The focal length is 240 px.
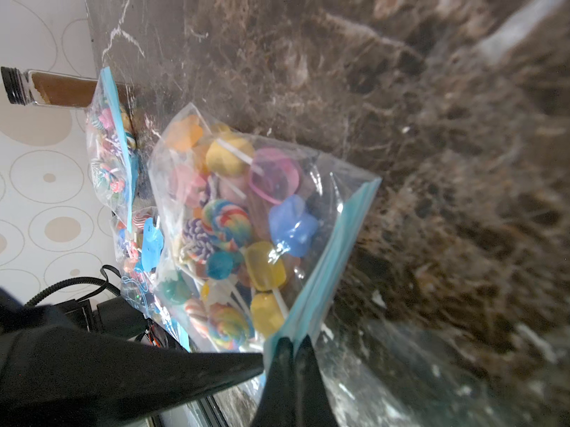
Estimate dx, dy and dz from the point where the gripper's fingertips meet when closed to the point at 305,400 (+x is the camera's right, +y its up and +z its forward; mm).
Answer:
(2, 4, -31)

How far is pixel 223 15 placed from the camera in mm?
122

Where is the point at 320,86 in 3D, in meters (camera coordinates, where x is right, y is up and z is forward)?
(0.013, 0.043, 0.085)

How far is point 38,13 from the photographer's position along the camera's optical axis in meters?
0.409

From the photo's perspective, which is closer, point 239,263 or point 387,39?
point 387,39

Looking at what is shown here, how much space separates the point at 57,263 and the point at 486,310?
2.503ft

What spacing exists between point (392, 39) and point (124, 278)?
36.8 centimetres

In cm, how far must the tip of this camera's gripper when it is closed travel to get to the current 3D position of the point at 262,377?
8.2

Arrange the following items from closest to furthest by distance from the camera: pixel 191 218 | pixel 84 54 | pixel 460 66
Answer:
pixel 460 66 < pixel 191 218 < pixel 84 54

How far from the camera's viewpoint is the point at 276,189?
0.101 metres

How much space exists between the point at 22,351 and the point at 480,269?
0.438 ft

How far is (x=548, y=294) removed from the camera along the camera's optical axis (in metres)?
0.051

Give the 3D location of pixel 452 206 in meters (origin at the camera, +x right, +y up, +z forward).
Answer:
(0.044, 0.002, 0.061)

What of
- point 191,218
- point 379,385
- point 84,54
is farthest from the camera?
point 84,54

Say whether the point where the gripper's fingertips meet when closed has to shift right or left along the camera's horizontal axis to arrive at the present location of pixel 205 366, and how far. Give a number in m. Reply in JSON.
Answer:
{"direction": "left", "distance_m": 0.035}

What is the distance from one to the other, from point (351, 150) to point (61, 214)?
0.678m

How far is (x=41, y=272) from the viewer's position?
0.551m

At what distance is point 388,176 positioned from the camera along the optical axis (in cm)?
7.3

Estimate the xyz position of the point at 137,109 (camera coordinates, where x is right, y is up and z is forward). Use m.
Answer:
(-0.162, 0.107, 0.268)

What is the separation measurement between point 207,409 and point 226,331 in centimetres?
20.9

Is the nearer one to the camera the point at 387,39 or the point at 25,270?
the point at 387,39

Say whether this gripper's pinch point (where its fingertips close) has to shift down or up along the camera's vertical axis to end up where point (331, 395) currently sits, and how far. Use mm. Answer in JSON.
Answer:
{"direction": "down", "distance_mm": 29}

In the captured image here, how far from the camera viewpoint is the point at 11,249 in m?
0.504

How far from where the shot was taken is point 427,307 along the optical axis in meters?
0.071

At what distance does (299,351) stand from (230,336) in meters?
0.060

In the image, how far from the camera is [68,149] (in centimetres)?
49.9

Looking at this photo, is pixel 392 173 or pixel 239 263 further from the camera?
pixel 239 263
